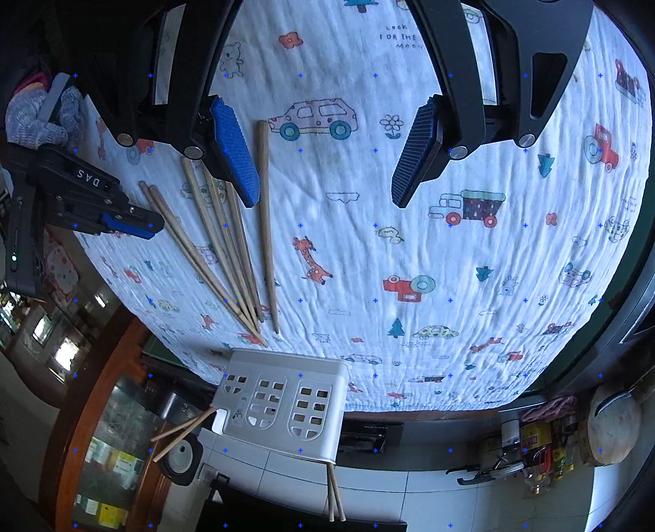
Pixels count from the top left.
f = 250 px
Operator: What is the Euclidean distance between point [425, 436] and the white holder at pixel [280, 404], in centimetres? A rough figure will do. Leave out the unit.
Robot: 70
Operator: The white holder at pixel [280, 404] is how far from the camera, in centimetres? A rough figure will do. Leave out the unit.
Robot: 29
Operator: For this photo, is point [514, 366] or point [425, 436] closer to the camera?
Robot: point [514, 366]
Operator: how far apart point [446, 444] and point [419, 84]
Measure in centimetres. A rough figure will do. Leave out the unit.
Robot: 119
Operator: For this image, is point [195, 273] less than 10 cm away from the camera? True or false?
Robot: false
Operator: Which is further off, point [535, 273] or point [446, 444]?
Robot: point [446, 444]
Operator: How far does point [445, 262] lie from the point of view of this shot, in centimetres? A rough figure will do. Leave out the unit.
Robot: 19
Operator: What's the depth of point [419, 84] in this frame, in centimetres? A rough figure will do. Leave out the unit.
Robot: 11
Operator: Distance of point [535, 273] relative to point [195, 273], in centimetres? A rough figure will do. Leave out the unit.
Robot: 35
